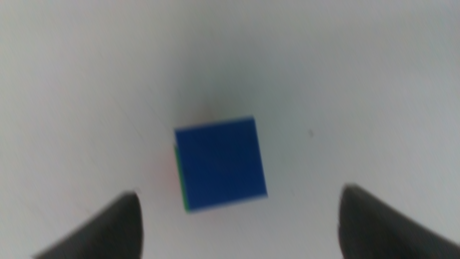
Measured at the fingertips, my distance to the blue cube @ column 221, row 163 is 2.4 inches.
